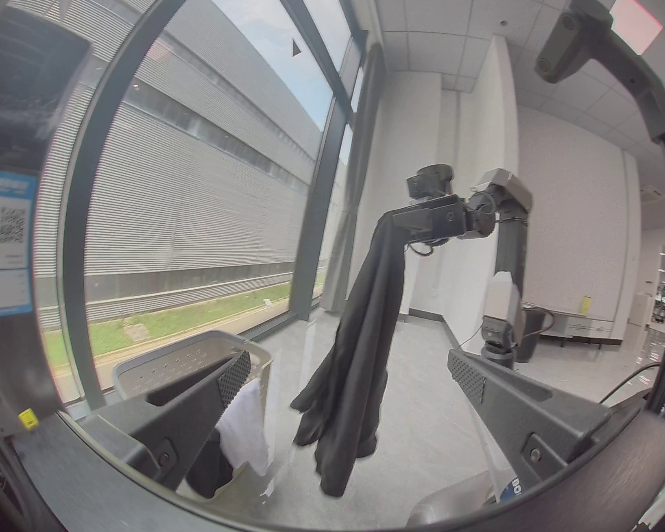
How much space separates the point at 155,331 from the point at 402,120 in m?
2.616

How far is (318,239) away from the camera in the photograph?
163.8cm

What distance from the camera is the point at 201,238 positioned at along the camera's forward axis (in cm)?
86.4

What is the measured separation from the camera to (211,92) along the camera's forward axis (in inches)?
25.21

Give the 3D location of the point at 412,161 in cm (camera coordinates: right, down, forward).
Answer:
(80.1, -104.6, 188.6)

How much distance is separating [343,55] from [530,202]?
6.911 feet

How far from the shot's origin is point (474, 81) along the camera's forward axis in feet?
5.325

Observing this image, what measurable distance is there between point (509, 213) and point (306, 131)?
1.418 meters

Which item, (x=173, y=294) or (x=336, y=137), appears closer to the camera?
(x=173, y=294)

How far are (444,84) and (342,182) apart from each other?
1.942 meters

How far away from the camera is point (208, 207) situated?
33.51 inches

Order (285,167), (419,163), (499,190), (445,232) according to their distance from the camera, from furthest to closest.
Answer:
(419,163), (285,167), (499,190), (445,232)

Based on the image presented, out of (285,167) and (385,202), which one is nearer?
(285,167)

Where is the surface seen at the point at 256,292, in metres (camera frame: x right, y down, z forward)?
(-0.487, 0.172, 1.332)

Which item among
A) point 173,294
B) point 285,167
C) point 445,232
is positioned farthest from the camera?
point 285,167

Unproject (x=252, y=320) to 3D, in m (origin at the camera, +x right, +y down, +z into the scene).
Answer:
(-0.520, 0.359, 1.326)

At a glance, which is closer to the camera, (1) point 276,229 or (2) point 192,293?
(2) point 192,293

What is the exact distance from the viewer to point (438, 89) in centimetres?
173.8

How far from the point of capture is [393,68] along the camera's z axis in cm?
184.0

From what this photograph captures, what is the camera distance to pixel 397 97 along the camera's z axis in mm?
1867

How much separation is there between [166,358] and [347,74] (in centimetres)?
224.2

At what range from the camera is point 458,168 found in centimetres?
195.2

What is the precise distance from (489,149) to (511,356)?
1.914 meters
